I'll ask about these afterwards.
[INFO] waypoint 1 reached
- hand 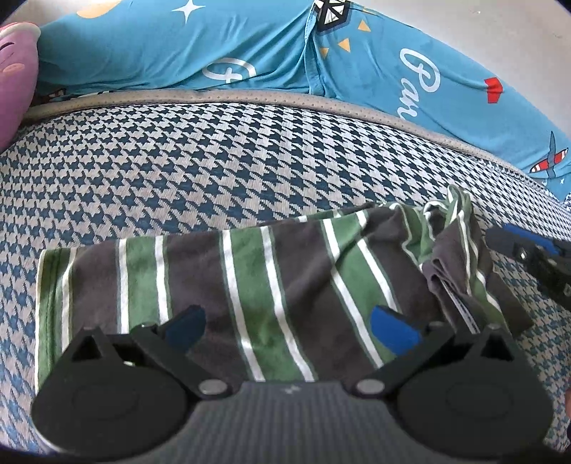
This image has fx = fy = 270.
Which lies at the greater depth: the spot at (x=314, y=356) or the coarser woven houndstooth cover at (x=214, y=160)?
As for the spot at (x=314, y=356) and the coarser woven houndstooth cover at (x=214, y=160), the farther away is the coarser woven houndstooth cover at (x=214, y=160).
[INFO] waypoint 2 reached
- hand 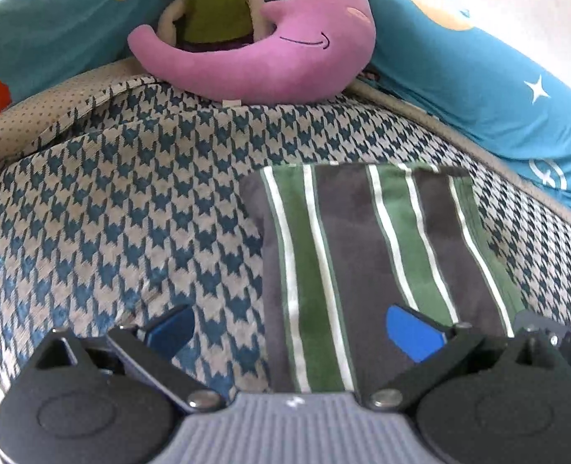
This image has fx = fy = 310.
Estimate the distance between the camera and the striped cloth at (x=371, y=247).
From the viewpoint of this photo, the striped cloth at (x=371, y=247) is 19.6 centimetres away.
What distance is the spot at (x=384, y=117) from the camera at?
From the viewpoint of this photo, the spot at (x=384, y=117) is 35.5 centimetres away.
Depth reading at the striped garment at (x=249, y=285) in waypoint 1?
From the lens, the striped garment at (x=249, y=285) in waypoint 1 is about 17.5 centimetres away.
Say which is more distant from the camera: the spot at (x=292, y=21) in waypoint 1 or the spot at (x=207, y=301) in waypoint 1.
Checking the spot at (x=292, y=21) in waypoint 1 against the spot at (x=207, y=301) in waypoint 1, the farther from the camera turns out to be the spot at (x=292, y=21) in waypoint 1.
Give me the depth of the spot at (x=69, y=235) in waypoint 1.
The picture puts the spot at (x=69, y=235) in waypoint 1 at a depth of 16.9 centimetres.
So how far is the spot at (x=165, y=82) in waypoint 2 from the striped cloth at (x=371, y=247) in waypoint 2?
As the crow flies, the spot at (x=165, y=82) in waypoint 2 to the striped cloth at (x=371, y=247) in waypoint 2 is 28.8 centimetres.
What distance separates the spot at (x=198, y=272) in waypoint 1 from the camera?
In camera coordinates, the spot at (x=198, y=272) in waypoint 1 has a depth of 17.1 centimetres.
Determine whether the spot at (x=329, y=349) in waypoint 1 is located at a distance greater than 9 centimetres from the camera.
Yes.
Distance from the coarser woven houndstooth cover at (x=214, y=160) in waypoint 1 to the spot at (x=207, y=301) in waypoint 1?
The estimated distance from the coarser woven houndstooth cover at (x=214, y=160) in waypoint 1 to the spot at (x=207, y=301) in waypoint 1 is 14.3 centimetres.
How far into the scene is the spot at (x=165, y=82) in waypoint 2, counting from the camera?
The estimated depth of the spot at (x=165, y=82) in waypoint 2 from the camera is 30.8 centimetres.
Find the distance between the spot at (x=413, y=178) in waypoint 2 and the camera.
Relative to the camera, the spot at (x=413, y=178) in waypoint 2 sits at a depth of 22.2 centimetres.
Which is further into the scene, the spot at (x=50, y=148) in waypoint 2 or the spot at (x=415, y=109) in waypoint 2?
Of the pair the spot at (x=50, y=148) in waypoint 2 and the spot at (x=415, y=109) in waypoint 2, the one farther out is the spot at (x=415, y=109) in waypoint 2.
